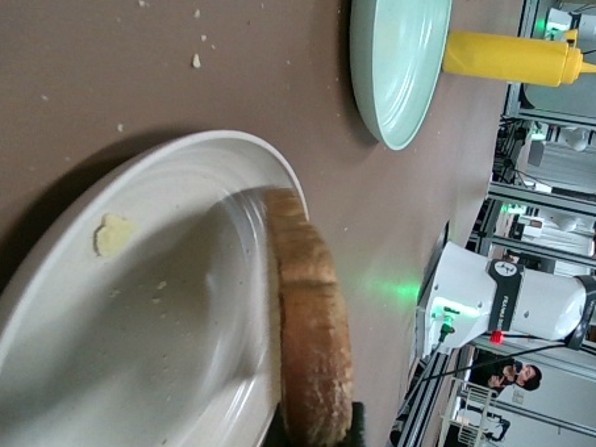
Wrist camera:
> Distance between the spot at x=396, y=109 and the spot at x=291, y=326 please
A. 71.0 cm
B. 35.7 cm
B.
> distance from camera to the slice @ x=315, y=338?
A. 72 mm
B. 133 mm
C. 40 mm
B.
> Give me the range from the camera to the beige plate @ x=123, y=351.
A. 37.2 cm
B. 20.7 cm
B.
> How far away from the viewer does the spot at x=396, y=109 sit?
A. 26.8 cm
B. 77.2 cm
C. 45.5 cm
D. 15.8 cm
C.
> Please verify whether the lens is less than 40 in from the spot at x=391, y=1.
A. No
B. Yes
B.
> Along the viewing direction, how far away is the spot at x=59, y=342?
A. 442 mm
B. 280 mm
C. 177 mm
C.
